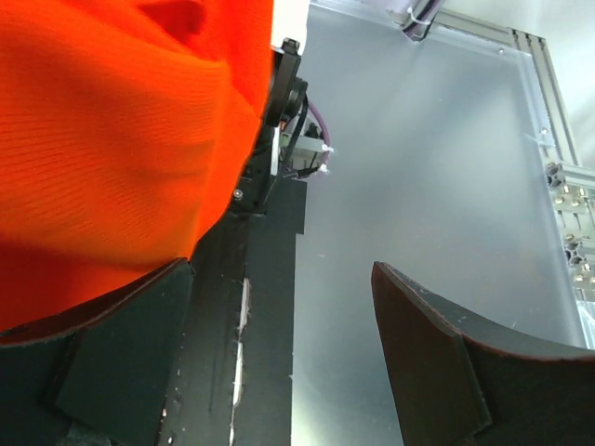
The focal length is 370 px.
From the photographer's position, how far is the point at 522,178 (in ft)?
1.741

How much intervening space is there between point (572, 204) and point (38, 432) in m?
0.648

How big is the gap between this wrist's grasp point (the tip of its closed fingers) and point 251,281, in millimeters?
233

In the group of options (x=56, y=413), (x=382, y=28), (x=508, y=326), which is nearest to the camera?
(x=56, y=413)

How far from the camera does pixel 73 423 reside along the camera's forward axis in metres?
0.074

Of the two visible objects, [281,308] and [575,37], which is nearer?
[281,308]

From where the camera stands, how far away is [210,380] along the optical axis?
0.334 m

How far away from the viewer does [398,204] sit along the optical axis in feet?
1.498

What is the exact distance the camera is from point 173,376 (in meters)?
0.328

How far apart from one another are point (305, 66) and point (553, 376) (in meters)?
0.512

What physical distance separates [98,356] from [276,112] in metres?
0.266

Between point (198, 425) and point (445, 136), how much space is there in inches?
18.70

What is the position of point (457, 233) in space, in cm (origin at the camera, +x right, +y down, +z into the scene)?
(20.7, 1.1, 46.5)

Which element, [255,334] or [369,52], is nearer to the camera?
[255,334]

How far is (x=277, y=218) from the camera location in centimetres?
40.7

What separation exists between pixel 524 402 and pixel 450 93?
0.589m

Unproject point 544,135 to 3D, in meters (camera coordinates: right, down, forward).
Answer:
(0.398, -0.145, 0.577)

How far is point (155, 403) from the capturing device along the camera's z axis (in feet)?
0.369

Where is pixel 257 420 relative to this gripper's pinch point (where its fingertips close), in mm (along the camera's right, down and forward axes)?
(-30, 161, 182)

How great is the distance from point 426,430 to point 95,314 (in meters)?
0.085

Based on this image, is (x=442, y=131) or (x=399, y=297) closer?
(x=399, y=297)

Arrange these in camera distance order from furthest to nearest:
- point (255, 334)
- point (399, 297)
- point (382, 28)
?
point (382, 28) → point (255, 334) → point (399, 297)

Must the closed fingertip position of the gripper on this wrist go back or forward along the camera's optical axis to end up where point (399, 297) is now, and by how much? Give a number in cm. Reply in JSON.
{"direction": "back", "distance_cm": 4.0}

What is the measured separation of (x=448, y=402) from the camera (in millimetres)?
74

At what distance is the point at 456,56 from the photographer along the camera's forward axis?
594 mm

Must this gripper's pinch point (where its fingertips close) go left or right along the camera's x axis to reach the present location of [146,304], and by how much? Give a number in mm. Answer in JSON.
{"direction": "left", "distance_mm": 37}

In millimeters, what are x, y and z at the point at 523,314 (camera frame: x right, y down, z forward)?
(283, 111, 448)
